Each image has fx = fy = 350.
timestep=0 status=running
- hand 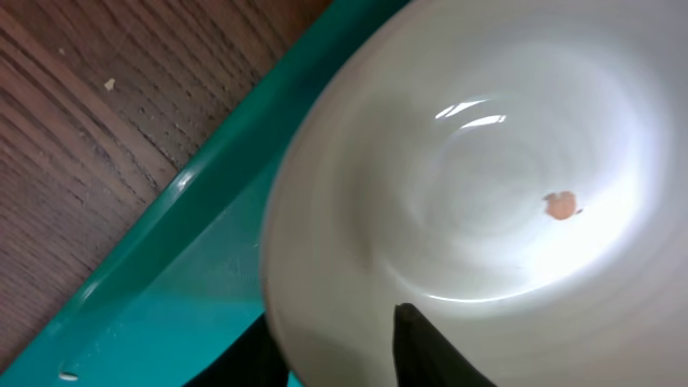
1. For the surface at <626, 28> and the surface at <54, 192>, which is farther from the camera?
The surface at <54, 192> is more distant.
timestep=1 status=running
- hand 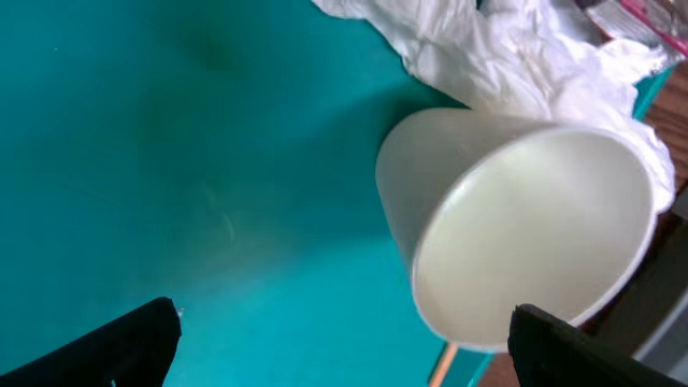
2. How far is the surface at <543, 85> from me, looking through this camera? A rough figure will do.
The camera is 5 inches from the surface at <543, 85>.
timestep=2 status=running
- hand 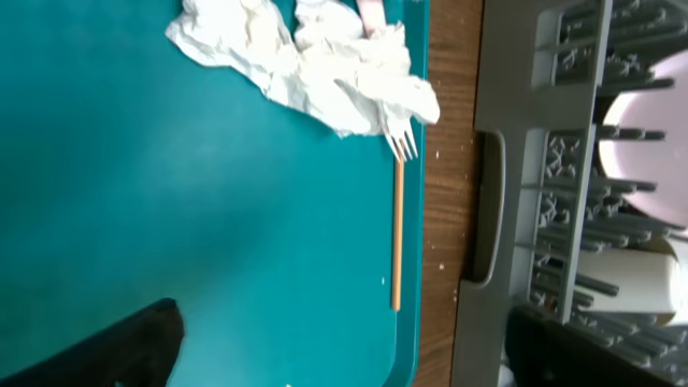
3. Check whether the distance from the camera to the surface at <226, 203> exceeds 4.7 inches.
yes
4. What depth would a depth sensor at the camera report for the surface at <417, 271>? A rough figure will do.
Somewhere near 12 inches.
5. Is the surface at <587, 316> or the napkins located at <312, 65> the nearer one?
The napkins located at <312, 65> is in front.
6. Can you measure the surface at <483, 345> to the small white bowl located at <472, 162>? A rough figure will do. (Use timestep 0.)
3 inches
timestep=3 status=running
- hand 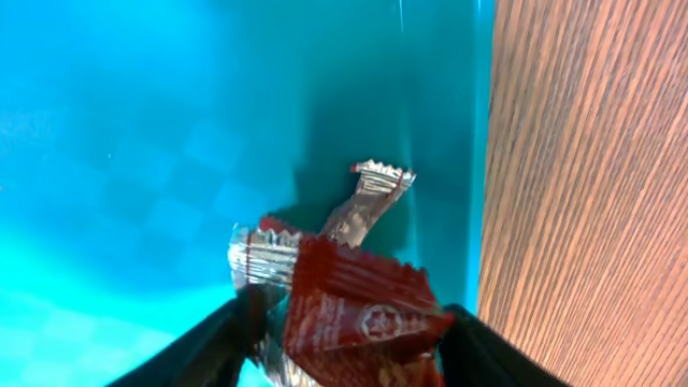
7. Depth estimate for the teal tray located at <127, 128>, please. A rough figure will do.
3 inches from the camera.
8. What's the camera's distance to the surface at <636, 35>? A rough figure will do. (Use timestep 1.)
About 6 inches from the camera.
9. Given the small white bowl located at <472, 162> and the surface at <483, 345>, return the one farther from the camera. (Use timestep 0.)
My answer is the surface at <483, 345>.
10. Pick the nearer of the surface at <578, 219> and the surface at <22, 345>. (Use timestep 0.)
The closer one is the surface at <578, 219>.
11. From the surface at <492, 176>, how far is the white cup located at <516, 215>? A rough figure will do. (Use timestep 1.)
That's roughly 1 inch.
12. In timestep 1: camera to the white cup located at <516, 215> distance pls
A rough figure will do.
Close to 6 inches.
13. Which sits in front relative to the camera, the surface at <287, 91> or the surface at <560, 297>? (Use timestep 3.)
It looks like the surface at <287, 91> is nearer.
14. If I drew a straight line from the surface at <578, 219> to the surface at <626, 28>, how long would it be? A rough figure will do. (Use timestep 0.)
Close to 2 inches.
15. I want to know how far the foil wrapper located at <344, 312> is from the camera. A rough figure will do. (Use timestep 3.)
That's 3 inches.
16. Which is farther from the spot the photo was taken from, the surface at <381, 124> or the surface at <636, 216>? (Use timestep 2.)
It would be the surface at <636, 216>.
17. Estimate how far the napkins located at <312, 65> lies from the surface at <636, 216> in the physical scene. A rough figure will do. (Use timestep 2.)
I get 17 inches.
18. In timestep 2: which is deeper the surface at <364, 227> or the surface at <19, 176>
Looks like the surface at <364, 227>.
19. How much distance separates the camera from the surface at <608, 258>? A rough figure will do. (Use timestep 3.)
The depth is 6 inches.
